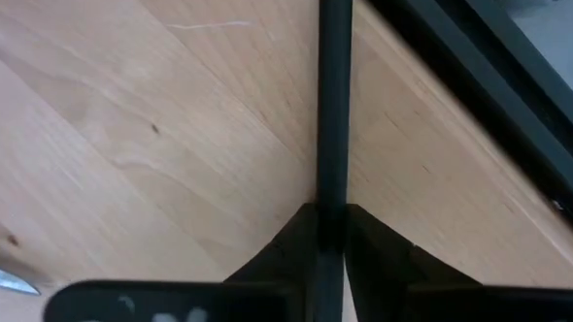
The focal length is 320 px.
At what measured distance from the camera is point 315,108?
3.37 inches

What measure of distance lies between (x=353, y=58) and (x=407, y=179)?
36 millimetres

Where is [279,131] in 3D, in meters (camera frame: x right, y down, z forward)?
(-0.002, -0.008, 0.087)

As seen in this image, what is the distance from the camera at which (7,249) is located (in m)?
0.098

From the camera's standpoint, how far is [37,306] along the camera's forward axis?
10.0cm

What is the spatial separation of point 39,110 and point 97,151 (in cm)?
2.0

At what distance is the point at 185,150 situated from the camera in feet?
0.294

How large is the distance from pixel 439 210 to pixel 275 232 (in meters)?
0.047

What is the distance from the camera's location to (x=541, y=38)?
0.078 m

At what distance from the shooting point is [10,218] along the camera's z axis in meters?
0.096

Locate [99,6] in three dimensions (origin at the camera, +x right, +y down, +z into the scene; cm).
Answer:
(-5.0, -4.1, 8.4)

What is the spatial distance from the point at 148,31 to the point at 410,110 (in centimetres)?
7.4

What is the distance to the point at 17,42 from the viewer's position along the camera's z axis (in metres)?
0.087

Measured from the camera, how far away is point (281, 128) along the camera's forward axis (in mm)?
87

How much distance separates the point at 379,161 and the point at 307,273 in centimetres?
3.8

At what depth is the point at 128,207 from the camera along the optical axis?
0.306 feet

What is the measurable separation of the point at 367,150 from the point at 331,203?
0.058ft

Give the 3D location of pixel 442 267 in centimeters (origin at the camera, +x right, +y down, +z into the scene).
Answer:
(3.1, 2.1, 6.2)
